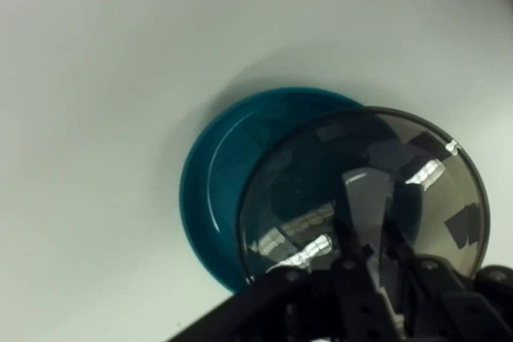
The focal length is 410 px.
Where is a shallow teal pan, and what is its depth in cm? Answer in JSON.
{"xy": [212, 178], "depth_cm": 21.5}
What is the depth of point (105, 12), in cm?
19.2
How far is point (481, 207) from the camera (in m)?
0.180
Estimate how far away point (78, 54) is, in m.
0.199
